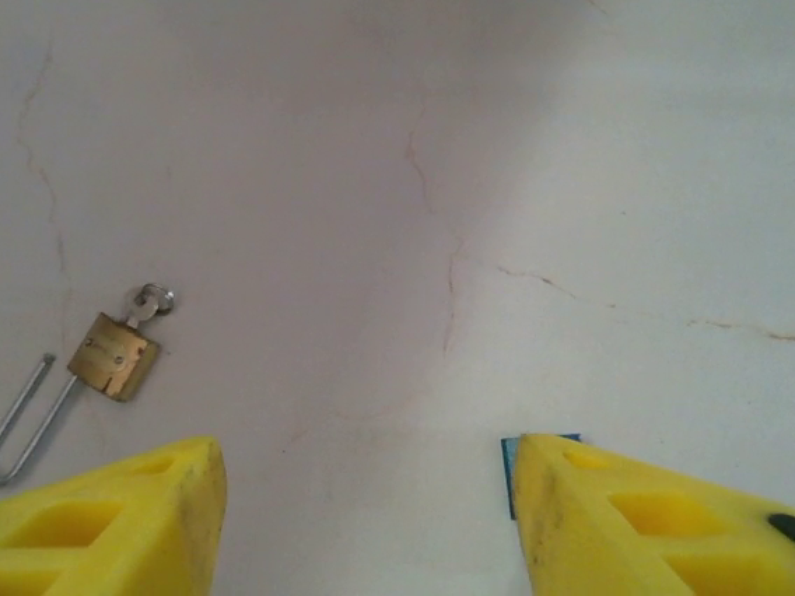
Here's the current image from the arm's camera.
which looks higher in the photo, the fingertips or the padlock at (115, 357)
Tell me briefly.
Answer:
In the photo, the padlock at (115, 357) appears higher than the fingertips.
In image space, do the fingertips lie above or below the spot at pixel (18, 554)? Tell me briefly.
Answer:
In the picture, the fingertips are above the spot at pixel (18, 554).
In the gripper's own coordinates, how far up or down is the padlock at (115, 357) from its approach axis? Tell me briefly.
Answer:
Move 0.055m down.
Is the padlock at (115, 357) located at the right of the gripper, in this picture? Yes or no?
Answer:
no
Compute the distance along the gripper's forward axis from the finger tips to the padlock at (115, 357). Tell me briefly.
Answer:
Approximately 0.106m.
